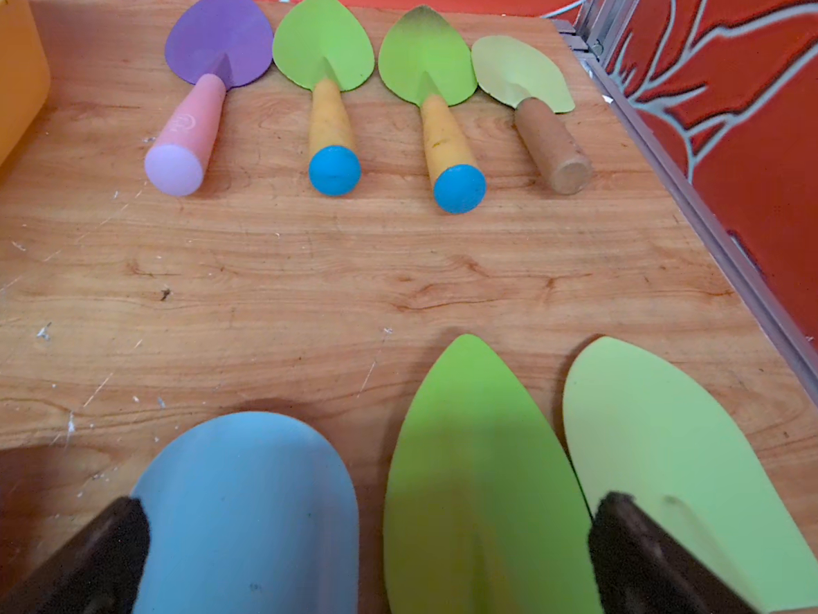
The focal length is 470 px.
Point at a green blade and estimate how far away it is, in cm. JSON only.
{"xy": [488, 567], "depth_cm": 15.3}
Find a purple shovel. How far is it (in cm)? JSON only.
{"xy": [220, 42], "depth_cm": 32.9}
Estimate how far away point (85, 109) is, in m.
0.28
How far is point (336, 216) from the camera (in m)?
0.25
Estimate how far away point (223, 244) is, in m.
0.23
